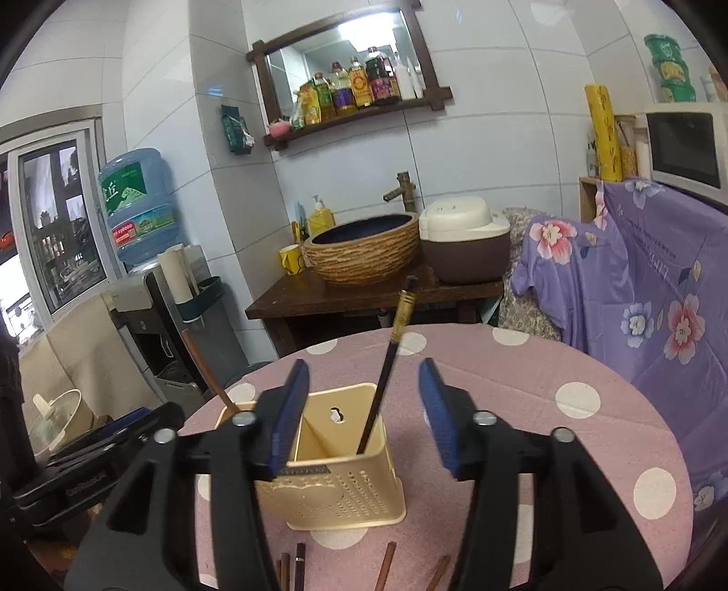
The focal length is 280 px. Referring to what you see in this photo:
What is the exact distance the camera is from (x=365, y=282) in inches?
31.57

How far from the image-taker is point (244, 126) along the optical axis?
32.25 inches

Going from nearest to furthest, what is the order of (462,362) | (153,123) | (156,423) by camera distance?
(156,423) < (462,362) < (153,123)

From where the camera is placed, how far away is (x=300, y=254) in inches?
43.52

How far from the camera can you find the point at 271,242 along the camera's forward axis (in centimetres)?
107.0

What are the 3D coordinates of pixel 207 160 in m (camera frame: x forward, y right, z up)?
(0.736, -0.512, 0.436)

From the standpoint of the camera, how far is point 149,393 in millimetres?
855

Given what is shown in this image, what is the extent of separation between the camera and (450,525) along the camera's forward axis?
0.650ft

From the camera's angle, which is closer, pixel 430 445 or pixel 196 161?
pixel 430 445

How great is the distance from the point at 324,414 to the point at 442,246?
50.5 centimetres

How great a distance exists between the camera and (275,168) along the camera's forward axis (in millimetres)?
1112

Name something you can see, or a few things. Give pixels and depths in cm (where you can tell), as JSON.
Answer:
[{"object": "gold band", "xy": [403, 312]}, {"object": "brown chopstick", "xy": [204, 368]}, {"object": "holder", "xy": [345, 495], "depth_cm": 18.0}]

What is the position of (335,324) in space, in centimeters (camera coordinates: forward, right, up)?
(112.8, -11.8, -12.3)

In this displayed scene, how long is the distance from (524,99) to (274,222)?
3.763 ft

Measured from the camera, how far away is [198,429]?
0.40 m

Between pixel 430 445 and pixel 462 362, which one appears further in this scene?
pixel 462 362

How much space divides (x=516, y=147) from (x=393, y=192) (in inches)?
21.06

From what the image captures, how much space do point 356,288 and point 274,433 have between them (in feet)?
2.45
